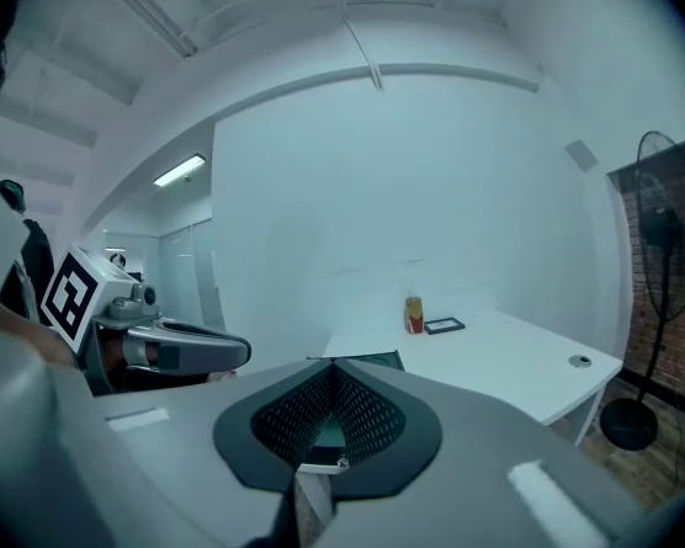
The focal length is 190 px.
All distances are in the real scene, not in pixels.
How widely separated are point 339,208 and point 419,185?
0.37 metres

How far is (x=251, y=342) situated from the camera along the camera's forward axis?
0.87 m

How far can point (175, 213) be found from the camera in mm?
3052

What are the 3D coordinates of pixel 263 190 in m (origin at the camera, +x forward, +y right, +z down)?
(0.837, -0.396, -0.420)

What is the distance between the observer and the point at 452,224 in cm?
73.2

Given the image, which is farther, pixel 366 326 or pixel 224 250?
pixel 224 250

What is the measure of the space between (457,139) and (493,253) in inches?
22.47

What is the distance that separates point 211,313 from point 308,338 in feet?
10.79

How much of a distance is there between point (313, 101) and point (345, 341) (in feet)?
4.05

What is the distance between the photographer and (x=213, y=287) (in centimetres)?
304.0

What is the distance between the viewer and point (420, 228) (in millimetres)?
751

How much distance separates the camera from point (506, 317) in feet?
2.05

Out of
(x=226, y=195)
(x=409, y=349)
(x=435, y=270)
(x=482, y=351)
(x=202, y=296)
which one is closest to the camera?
(x=482, y=351)

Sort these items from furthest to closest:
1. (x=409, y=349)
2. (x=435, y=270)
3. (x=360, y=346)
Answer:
(x=435, y=270), (x=360, y=346), (x=409, y=349)

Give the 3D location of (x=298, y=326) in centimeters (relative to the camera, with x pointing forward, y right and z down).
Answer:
(83.5, -20.3, 24.8)

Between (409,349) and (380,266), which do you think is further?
(380,266)

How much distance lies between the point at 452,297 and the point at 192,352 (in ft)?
2.84

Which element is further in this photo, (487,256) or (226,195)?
(226,195)

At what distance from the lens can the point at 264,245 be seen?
0.84 m

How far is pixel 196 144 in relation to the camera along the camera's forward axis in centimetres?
100.5

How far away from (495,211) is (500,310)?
0.46 m

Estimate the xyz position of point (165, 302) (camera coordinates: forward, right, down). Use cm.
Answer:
(333.9, -415.3, 68.8)

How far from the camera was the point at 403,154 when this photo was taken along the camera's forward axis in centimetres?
74.6
